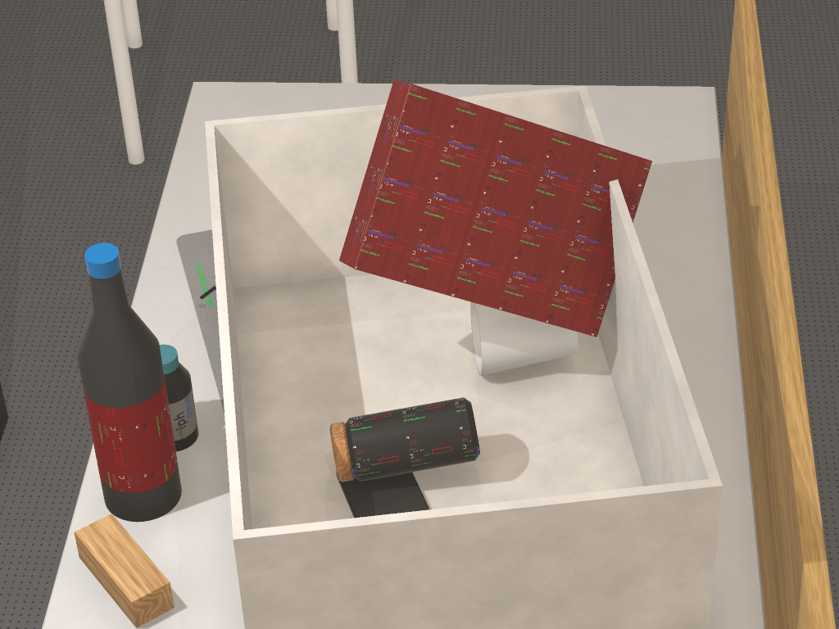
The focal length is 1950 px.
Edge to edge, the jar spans 0.06 m.
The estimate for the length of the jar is 0.14 m.
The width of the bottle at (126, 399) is 0.07 m.
